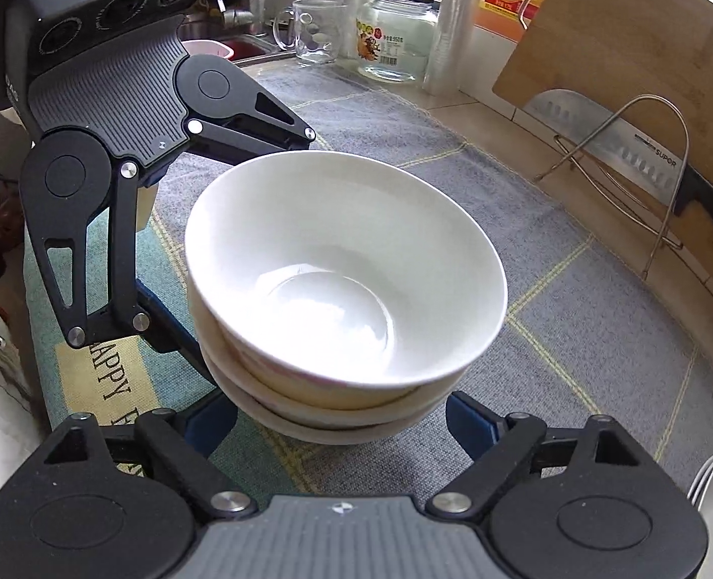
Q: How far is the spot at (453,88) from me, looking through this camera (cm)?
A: 44.4 centimetres.
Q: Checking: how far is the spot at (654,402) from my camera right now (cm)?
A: 19.6 centimetres.
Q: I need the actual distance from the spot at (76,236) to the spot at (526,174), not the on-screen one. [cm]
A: 37.8 centimetres.
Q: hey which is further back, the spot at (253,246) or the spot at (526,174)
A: The spot at (526,174).
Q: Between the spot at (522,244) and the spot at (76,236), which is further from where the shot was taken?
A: The spot at (522,244).
